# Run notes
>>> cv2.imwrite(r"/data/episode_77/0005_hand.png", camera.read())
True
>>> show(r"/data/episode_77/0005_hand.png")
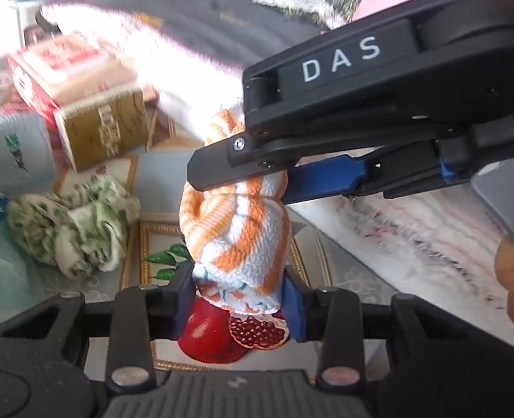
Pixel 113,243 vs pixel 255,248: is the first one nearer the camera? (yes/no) No
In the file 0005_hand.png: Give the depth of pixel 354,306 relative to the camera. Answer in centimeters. About 9.3cm
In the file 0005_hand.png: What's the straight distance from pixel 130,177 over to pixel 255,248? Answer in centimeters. About 16.8cm
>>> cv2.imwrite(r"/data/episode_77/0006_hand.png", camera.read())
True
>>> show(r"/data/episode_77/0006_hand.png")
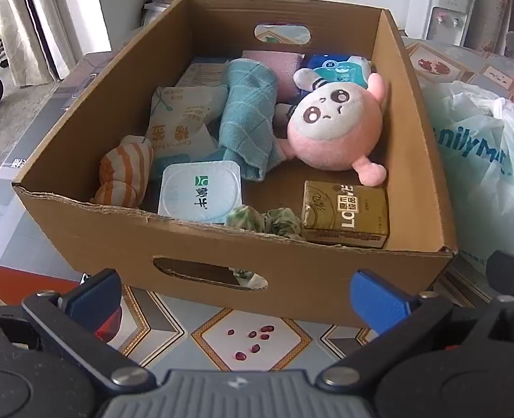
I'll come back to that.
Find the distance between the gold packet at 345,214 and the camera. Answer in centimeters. About 29.6cm
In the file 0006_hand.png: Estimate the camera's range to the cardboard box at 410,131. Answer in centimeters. About 26.5cm
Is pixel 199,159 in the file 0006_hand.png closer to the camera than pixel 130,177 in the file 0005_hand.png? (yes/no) No
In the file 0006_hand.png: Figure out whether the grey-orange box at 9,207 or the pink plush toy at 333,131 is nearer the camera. The pink plush toy
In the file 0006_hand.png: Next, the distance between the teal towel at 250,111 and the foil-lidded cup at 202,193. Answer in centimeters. About 11.7cm
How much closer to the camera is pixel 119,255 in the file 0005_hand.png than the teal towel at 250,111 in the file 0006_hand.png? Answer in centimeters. 13.9cm
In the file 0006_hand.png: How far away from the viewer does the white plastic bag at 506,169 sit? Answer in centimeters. About 25.6cm
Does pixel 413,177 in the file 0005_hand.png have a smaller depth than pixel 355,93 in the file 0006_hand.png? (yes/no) Yes
